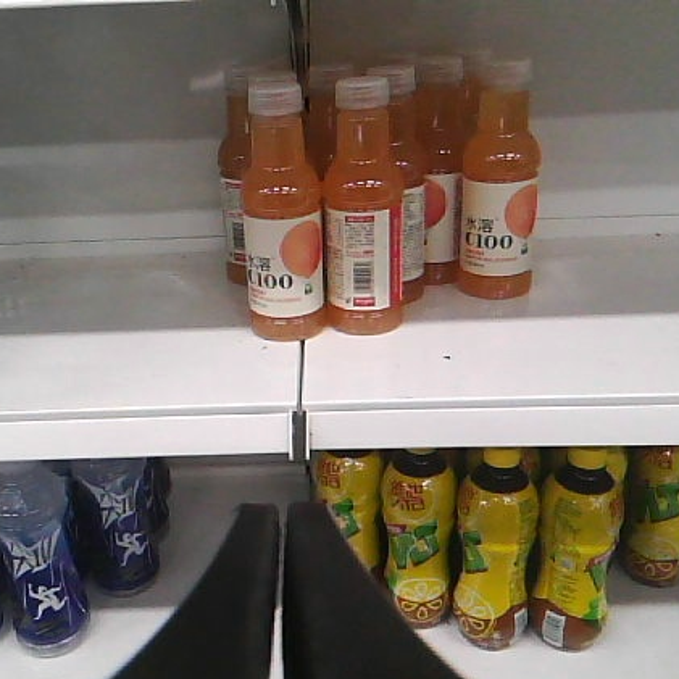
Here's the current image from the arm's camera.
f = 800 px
Q: Considering only the image's vertical axis, to reach the peach drink bottle, which way does the yellow label need to move? Return JSON.
A: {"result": "up"}
Q: Quick one: the peach drink bottle narrower than 100 millimetres? Return JSON.
A: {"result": true}
